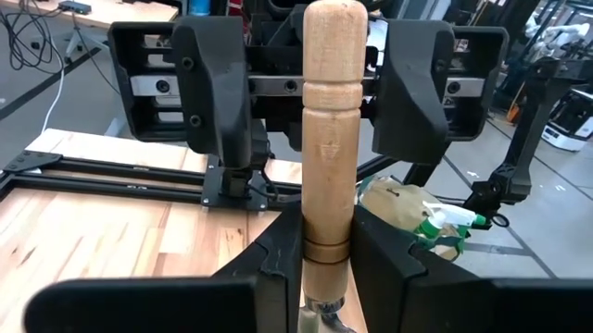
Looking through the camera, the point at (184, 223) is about 53.2cm away.
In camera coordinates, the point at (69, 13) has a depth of 146.4cm.
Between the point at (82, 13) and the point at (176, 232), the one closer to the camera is the point at (176, 232).
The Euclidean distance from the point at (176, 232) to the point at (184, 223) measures 2.5cm.
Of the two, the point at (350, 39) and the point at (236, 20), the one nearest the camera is the point at (350, 39).
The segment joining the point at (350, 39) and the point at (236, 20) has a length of 6.5cm.
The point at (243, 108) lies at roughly 8.8cm from the camera.
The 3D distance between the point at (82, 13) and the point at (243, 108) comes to 194.8cm.
